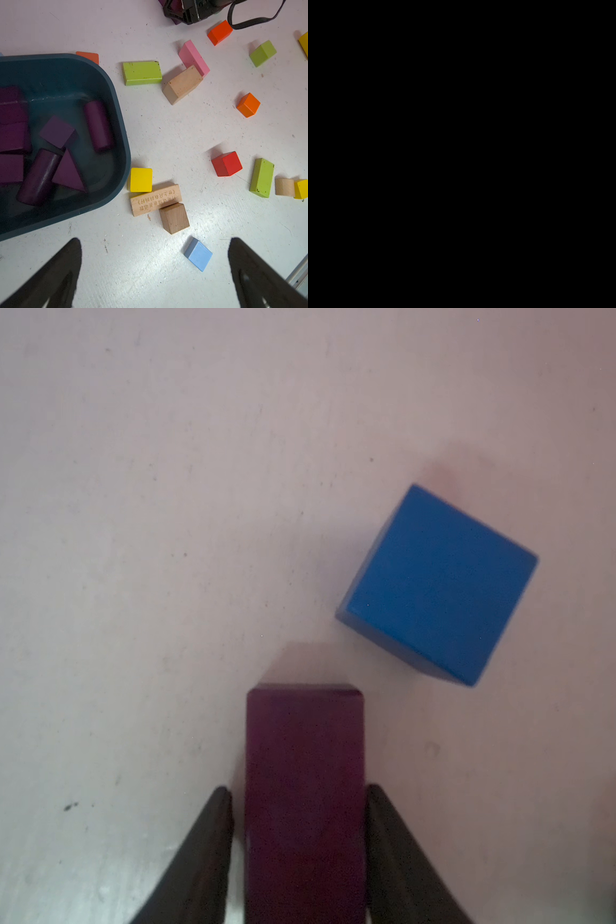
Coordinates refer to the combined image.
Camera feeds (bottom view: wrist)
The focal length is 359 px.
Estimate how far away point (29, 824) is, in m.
0.102
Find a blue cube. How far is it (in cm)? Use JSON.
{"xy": [440, 584], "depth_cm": 7.6}
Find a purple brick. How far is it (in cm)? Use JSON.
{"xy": [304, 743], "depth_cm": 8.3}
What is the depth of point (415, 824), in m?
0.100
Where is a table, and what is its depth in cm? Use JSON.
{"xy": [20, 505], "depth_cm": 11.1}
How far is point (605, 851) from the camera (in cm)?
9.7
